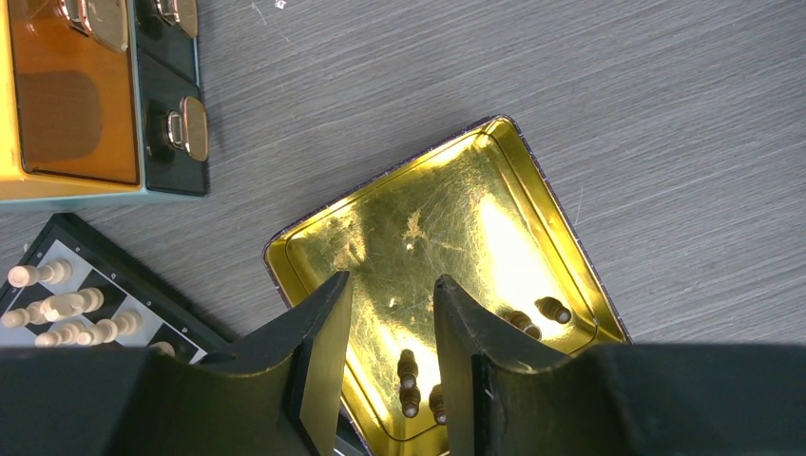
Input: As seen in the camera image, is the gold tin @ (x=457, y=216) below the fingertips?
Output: no
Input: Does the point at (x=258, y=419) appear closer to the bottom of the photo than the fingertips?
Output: yes
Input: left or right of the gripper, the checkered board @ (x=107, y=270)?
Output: left
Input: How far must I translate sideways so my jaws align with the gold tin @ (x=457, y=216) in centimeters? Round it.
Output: right by 5
